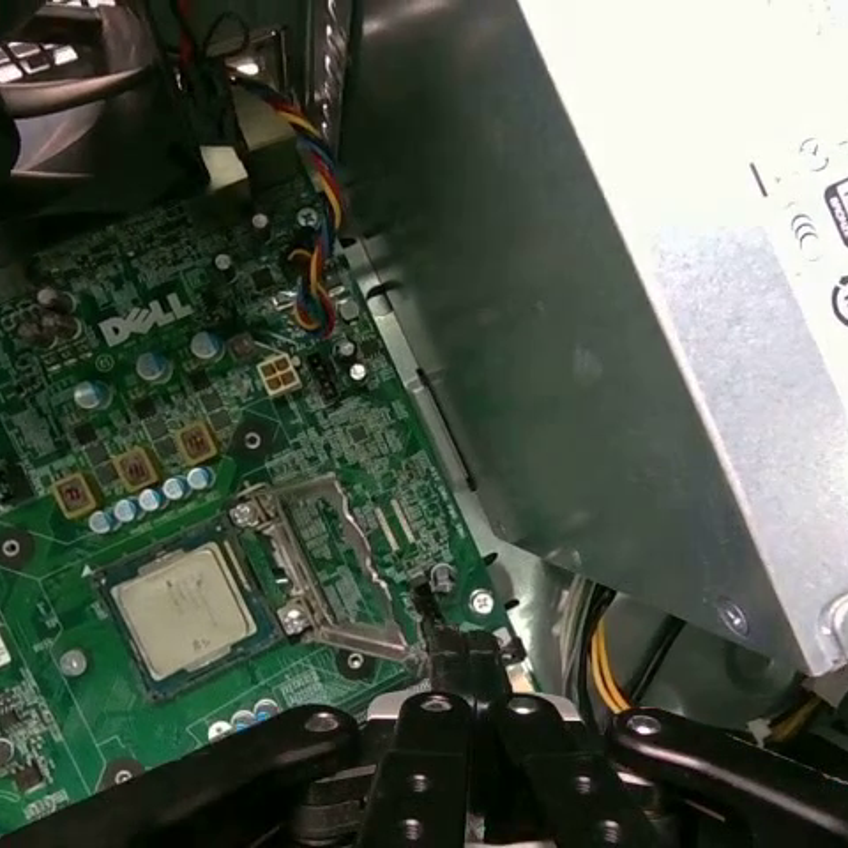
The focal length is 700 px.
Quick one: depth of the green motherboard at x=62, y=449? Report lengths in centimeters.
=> about 20.4 cm
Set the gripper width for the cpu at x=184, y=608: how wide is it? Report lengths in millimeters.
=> about 33 mm
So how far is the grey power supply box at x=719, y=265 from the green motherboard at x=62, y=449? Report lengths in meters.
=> about 0.188 m
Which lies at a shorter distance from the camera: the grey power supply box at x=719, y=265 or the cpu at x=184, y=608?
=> the grey power supply box
